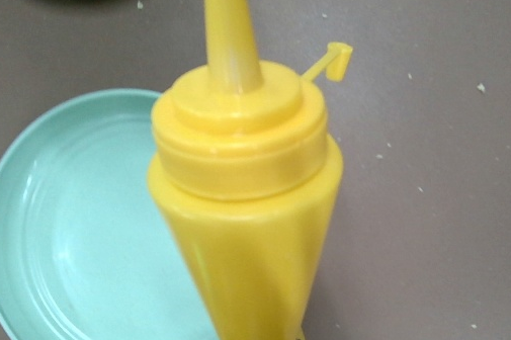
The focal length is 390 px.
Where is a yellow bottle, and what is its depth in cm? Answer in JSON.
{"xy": [246, 169], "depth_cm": 7.8}
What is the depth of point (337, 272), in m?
0.265
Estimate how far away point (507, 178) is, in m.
0.254
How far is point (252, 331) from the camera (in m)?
0.105
